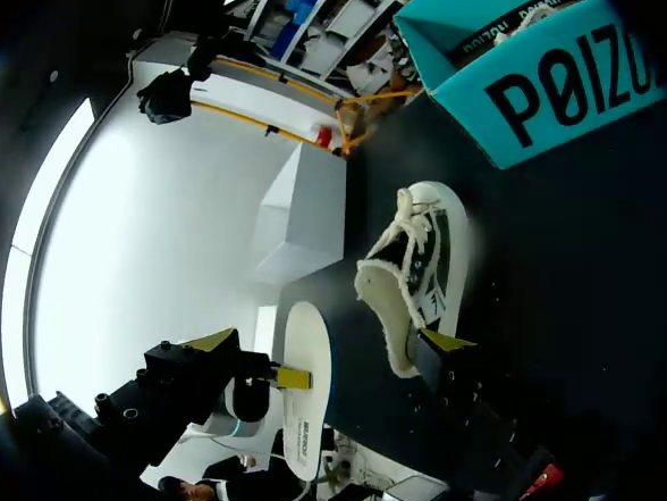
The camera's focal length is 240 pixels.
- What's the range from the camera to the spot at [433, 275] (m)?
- 0.249 m
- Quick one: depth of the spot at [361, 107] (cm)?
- 216.5 cm
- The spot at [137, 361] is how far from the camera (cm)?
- 105.8 cm
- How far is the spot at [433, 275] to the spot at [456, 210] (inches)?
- 3.6 in
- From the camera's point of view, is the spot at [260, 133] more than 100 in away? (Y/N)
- N
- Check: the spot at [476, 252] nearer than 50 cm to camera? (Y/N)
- Y
